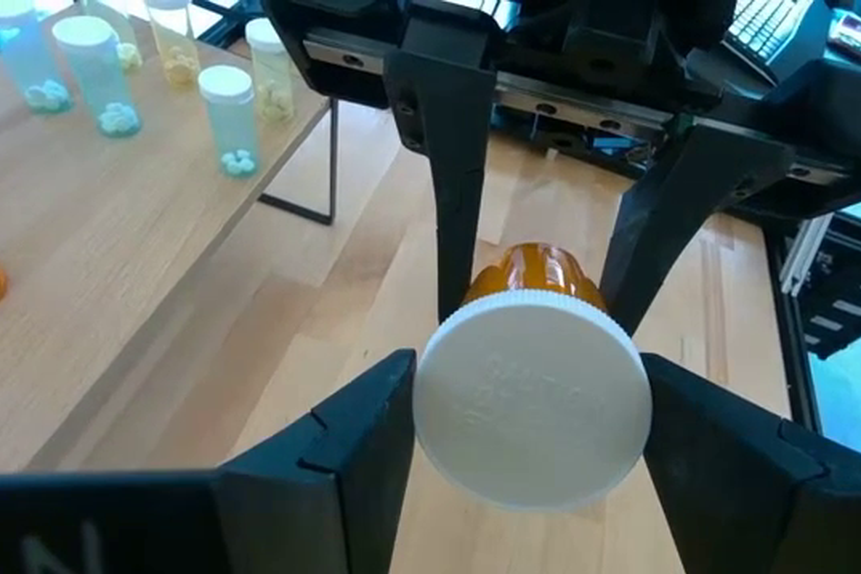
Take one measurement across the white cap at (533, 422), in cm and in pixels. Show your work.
Actual size: about 4.3 cm
Edges: (533, 291), (533, 509)
Size in pixels = 509 - 291 = 218 px
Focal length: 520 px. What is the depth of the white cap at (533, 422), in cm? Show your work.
Depth = focal length * actual size / size in pixels = 520 * 4.3 / 218 = 10.3 cm
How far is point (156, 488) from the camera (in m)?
0.034
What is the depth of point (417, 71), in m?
0.134
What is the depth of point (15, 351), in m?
0.232
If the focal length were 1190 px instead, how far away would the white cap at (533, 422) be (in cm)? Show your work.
Depth = focal length * actual size / size in pixels = 1190 * 4.3 / 218 = 23.5 cm
